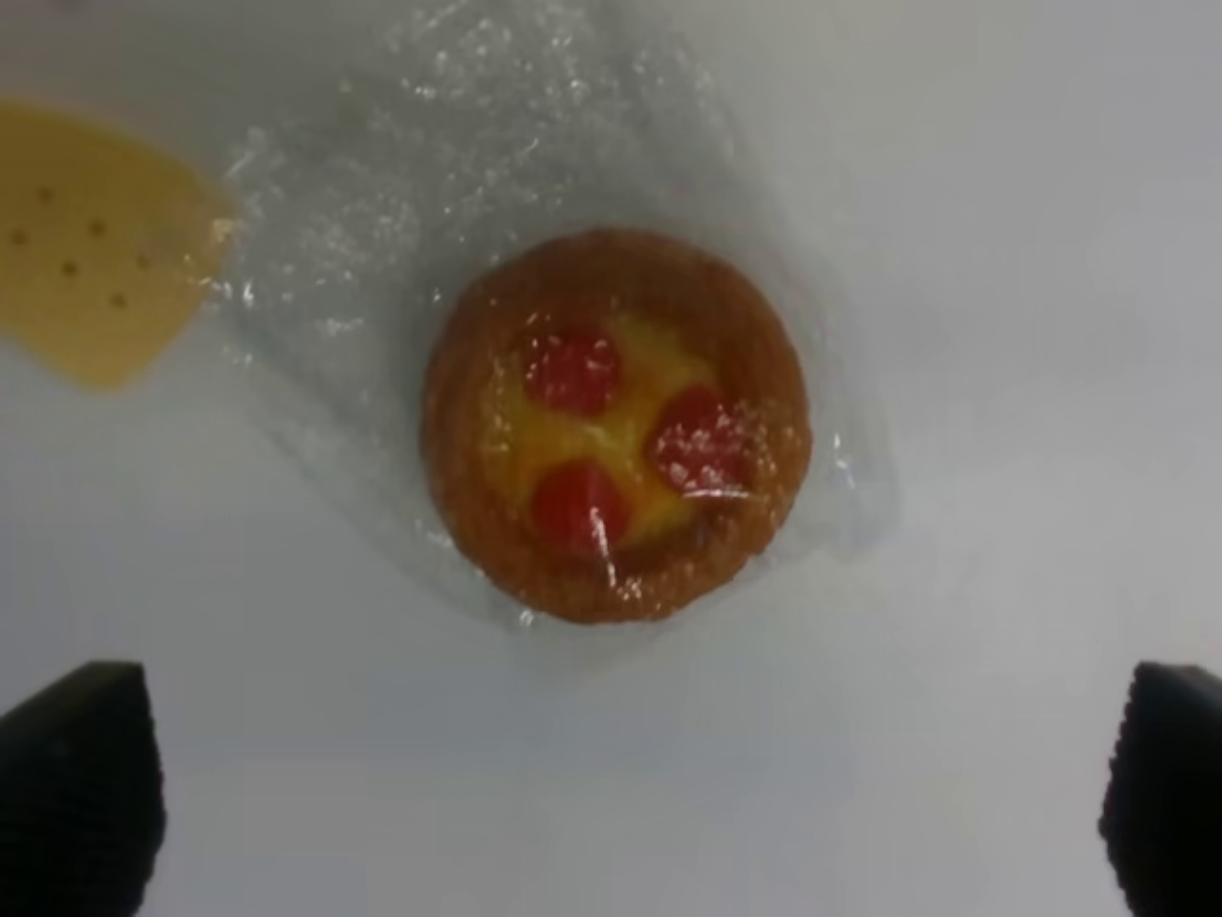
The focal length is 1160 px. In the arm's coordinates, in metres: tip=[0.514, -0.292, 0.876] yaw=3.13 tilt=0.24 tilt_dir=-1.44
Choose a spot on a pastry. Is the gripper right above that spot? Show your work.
Pastry: pixel (615, 423)
Spot straight below the gripper: (628, 539)
Offset right in the image ~ -0.002 m
Offset up in the image ~ 0.021 m
Image right, in the arm's axes = (cos(yaw), sin(yaw)) = (cos(3.13), sin(3.13)) = (-1.000, 0.012)
Image up, in the arm's axes = (-sin(yaw), cos(yaw)) = (-0.012, -1.000)
Move = offset right * image right + offset up * image up = -0.002 * (-1.000, 0.012) + 0.021 * (-0.012, -1.000) = (0.002, -0.021) m
Target = tip + move = (0.514, -0.292) + (0.002, -0.021) = (0.516, -0.313) m
Length of the move = sqrt(0.002**2 + (-0.021)**2) = 0.021 m
Lined up (within 0.02 m)? 0.021 >= 0.02, so no
